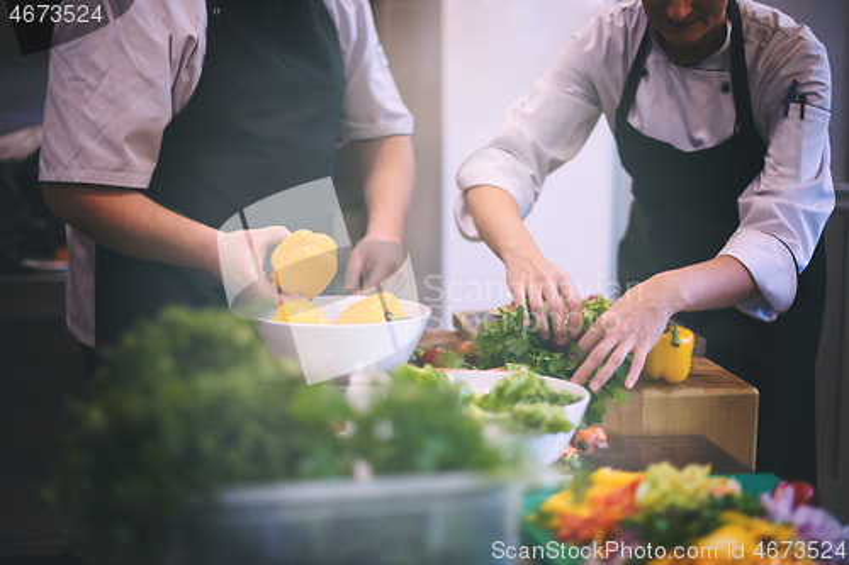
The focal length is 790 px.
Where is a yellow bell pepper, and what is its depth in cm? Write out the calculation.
Position in the image: (304, 263)
Endpoints: (284, 290), (326, 234)
Apparent span = √((326 - 284)² + (290 - 234)²) = 70 px
Real span ≈ 9.6 cm
Depth = focal length × real span / apparent span = 790 × 9.6 / 70 = 108.3 cm
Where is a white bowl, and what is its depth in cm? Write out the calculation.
Position in the image: (345, 340)
Endpoints: (265, 343), (420, 336)
Apparent span = √((420 - 265)² + (343 - 336)²) = 155 px
Real span ≈ 19.9 cm
Depth = focal length × real span / apparent span = 790 × 19.9 / 155 = 101.4 cm
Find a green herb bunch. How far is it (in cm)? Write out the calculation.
Position in the image: (542, 357)
Endpoints: (483, 328), (627, 392)
Apparent span = √((627 - 483)² + (392 - 328)²) = 158 px
Real span ≈ 24.7 cm
Depth = focal length × real span / apparent span = 790 × 24.7 / 158 = 123.5 cm
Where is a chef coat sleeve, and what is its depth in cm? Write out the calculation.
Position in the image: (788, 185)
Endpoints: (764, 318), (812, 39)
Apparent span = √((812 - 764)² + (318 - 39)²) = 283 px
Real span ≈ 46.8 cm
Depth = focal length × real span / apparent span = 790 × 46.8 / 283 = 130.6 cm
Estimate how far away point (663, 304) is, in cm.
121.1
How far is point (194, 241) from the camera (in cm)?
113.8
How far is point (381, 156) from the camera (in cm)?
158.0
